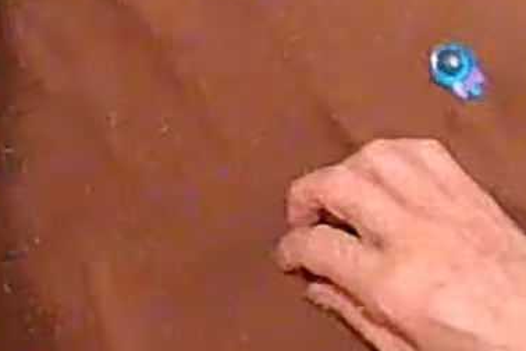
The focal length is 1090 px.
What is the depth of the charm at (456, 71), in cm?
45.8
